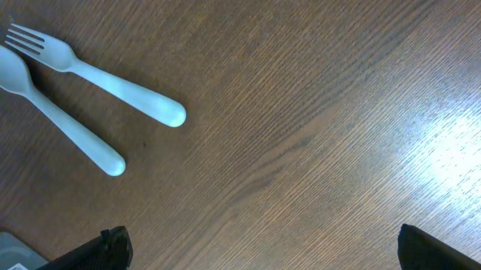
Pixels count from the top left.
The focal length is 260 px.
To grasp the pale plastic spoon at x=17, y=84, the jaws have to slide left.
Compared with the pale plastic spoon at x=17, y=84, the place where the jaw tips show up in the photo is lower.
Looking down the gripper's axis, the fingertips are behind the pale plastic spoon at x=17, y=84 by 15.7 centimetres.
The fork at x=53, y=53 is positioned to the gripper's left.
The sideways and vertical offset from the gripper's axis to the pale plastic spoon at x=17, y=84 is 21.2 centimetres left and 2.4 centimetres up.
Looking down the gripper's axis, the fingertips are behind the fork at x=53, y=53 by 16.3 centimetres.
